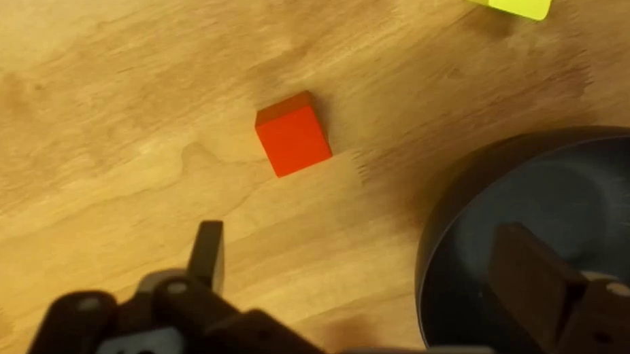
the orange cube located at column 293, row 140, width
around 33 mm
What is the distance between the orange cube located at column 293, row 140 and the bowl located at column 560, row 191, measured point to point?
around 167 mm
